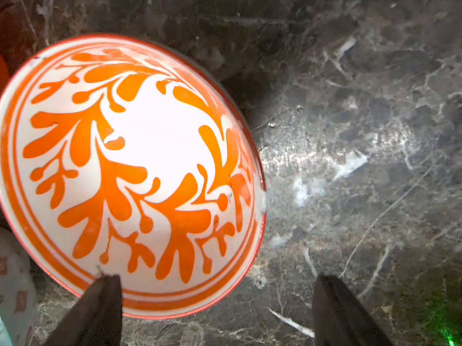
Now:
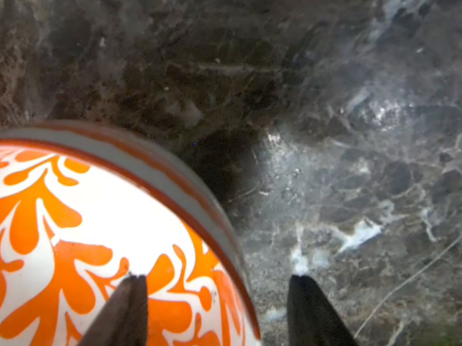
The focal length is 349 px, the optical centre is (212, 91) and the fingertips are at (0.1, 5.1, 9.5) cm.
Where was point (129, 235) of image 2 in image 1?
[162, 158]
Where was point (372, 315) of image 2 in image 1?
[362, 240]
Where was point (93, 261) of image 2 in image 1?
[131, 179]
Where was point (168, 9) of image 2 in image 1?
out of view
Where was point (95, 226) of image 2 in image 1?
[135, 150]
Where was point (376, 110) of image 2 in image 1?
[361, 54]
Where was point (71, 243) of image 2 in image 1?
[114, 163]
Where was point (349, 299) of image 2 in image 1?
[342, 225]
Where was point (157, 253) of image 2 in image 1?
[184, 173]
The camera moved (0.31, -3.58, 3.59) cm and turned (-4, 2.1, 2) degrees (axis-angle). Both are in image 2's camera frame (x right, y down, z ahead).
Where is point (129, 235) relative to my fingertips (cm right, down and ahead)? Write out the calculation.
Same point in image 1: (162, 158)
Lens distortion: small
With the camera's turn undone = (162, 158) rotated by (4, -2.1, -2) degrees = (151, 135)
Parallax in y = 135 - 235 = -100 px
Pixels from centre = 135 - 91 = 44 px
Depth = (focal length * move down - pixels from centre * move ahead) / parallax = (349 * (-3.58) - 44 * 3.59) / (-100) = (-1249.42 - 157.96) / (-100) = -1407.38 / (-100) = 14.1 cm
Right of the camera ≈ -3.3 cm
Down from the camera ≈ 5.5 cm
From the fingertips = (right, down, depth) - fingertips = (-3.3, 5.5, 14.1) - (0.1, 5.1, 9.5) = (-3.4, 0.4, 4.6) cm
Between the fingers? no
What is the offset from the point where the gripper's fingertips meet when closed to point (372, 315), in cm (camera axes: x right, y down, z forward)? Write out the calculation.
Same point in image 1: (362, 240)
Lens distortion: small
With the camera's turn undone = (362, 240) rotated by (4, -2.1, -2) degrees = (348, 205)
Parallax in y = 205 - 315 = -110 px
Pixels from centre = 205 - 91 = 114 px
Depth = (focal length * move down - pixels from centre * move ahead) / parallax = (349 * (-3.58) - 114 * 3.59) / (-110) = (-1249.42 - 409.26) / (-110) = -1658.68 / (-110) = 15.1 cm
Right of the camera ≈ 7.0 cm
Down from the camera ≈ 9.1 cm
From the fingertips = (right, down, depth) - fingertips = (7.0, 9.1, 15.1) - (0.1, 5.1, 9.5) = (6.9, 4.0, 5.6) cm
Between the fingers? no
